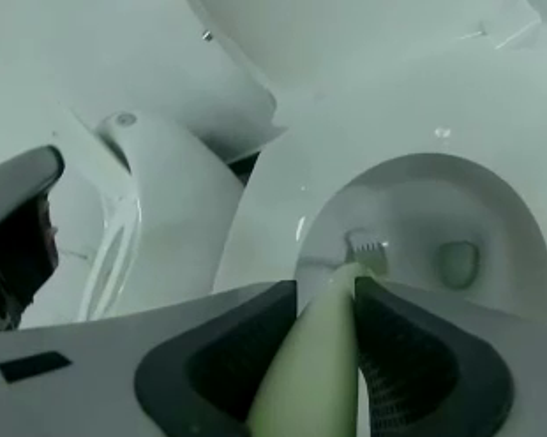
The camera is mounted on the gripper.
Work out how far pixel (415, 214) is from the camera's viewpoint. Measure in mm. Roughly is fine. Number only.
351
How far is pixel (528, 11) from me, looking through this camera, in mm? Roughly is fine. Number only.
111
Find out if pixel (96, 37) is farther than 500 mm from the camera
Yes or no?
Yes
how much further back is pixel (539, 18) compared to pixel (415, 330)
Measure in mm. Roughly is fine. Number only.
33
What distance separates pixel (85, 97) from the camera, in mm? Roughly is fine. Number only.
1052
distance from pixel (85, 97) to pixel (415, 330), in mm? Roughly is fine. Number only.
1448
